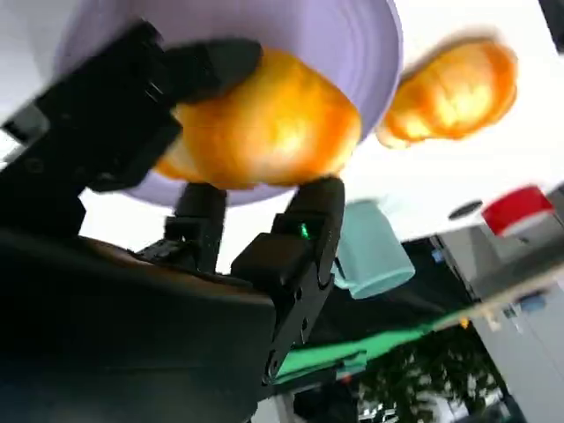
Report the depth value at the spot at pixel <137, 221>. Measure in cm. Just the number.
Answer:
30.8
Does the gap between the lens and the plate at pixel <308, 34> exceed 9 cm?
Answer:
yes
Which is farther from the spot the photo was taken from, the spot at pixel <404, 191> or the spot at pixel <355, 163>?
Answer:
spot at pixel <404, 191>
